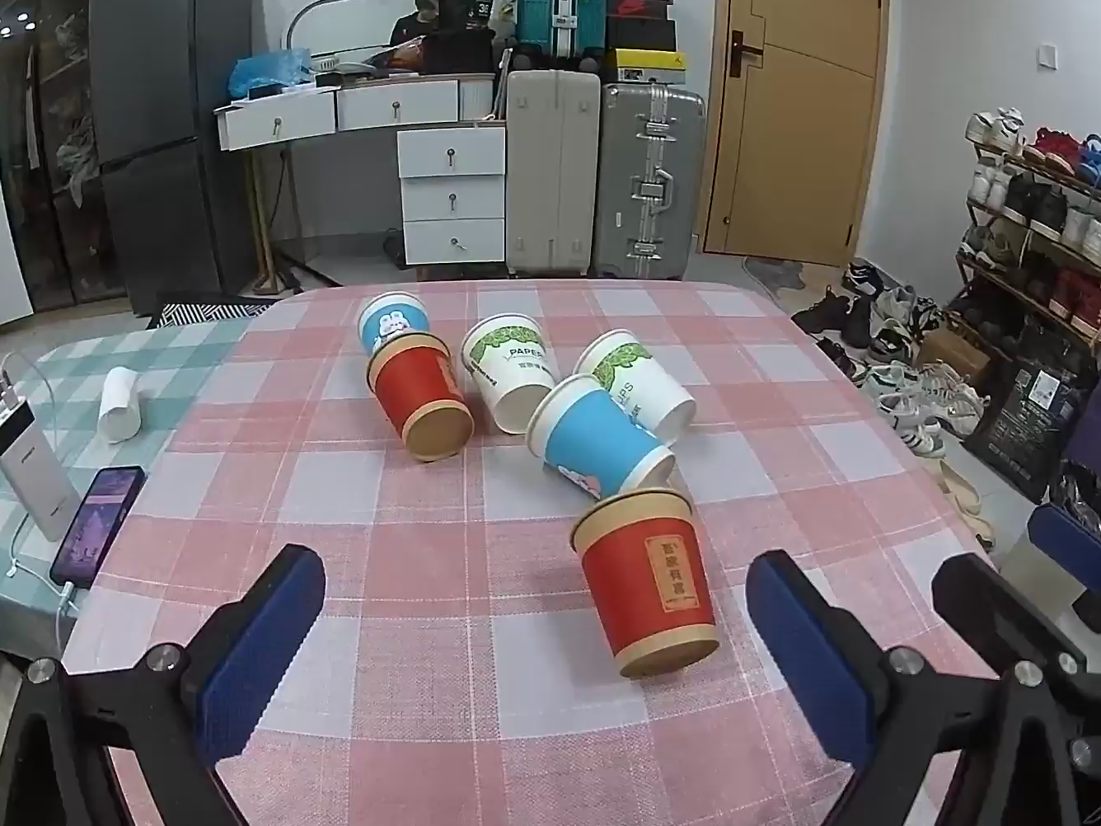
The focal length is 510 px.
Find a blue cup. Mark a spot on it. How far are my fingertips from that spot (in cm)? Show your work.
Where the fingertips would meet: pixel (533, 539), depth ≈ 13.1 cm
Blue cup: pixel (581, 431), depth ≈ 32.9 cm
Ahead = object depth − fingertip depth = 32.9 − 13.1 = 19.8 cm
Right of the fingertips ≈ 3.1 cm
Down from the fingertips ≈ -1.9 cm
Total distance = √(ahead² + right² + down²) = √(19.8² + 3.1² + (-1.9)²) = 20.1 cm
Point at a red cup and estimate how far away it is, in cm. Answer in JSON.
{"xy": [636, 542], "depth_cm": 24.4}
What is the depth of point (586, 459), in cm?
32.6
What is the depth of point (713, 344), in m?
0.541
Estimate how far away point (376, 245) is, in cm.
205.0
